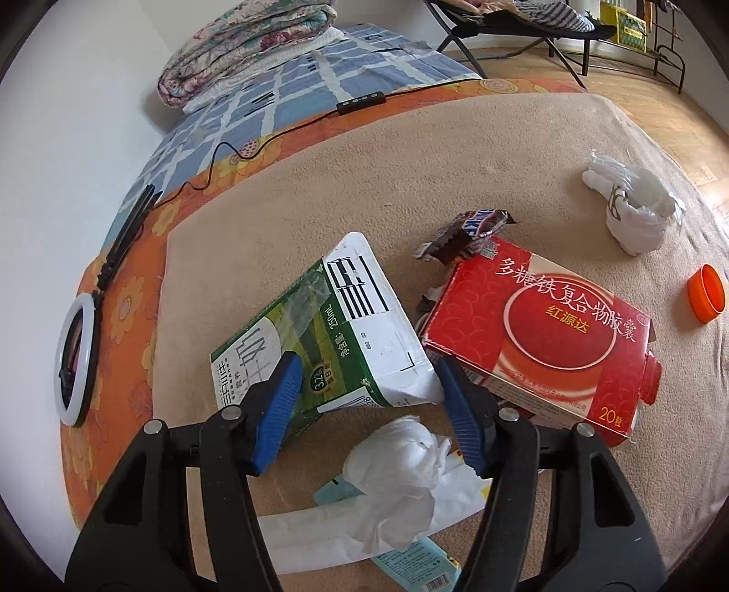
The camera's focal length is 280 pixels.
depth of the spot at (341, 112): 0.328 m
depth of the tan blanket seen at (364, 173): 0.236 m
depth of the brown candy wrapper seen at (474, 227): 0.146 m
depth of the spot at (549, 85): 0.298 m
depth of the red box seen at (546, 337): 0.114 m
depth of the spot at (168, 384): 0.193 m
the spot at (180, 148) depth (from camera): 0.579 m
